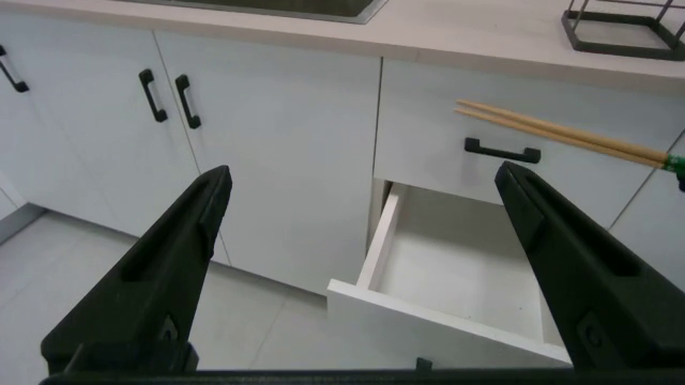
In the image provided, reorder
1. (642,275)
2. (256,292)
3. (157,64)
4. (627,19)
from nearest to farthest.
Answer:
(642,275) → (627,19) → (157,64) → (256,292)

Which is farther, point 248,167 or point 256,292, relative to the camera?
point 256,292

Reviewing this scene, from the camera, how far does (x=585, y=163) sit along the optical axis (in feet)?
1.580

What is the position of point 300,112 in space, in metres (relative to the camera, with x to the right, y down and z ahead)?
(-0.068, -0.139, 0.570)

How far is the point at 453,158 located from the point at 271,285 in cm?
68.4

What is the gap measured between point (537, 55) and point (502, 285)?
413 mm

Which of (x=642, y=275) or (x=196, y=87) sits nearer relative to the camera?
(x=642, y=275)

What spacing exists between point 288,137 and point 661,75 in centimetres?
49.7

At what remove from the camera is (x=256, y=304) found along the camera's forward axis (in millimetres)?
977

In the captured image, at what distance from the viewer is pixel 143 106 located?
67.5 cm

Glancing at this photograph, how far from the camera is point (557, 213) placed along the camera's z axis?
103 mm

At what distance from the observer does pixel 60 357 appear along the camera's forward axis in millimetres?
63

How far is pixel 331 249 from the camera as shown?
0.766 meters

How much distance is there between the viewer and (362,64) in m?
0.487

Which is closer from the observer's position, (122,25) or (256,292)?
(122,25)

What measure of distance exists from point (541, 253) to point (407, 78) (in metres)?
0.418

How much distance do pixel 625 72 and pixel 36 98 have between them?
3.482 ft

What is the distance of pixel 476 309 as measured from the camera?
2.041 feet

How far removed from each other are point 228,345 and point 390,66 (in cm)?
78.9

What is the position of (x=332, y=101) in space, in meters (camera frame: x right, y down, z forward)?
(-0.016, -0.150, 0.539)

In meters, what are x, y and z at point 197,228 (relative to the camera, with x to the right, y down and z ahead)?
(-0.041, 0.008, 0.100)

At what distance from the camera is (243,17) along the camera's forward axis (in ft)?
1.750

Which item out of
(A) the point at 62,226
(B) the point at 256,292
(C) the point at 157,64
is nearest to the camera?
(C) the point at 157,64
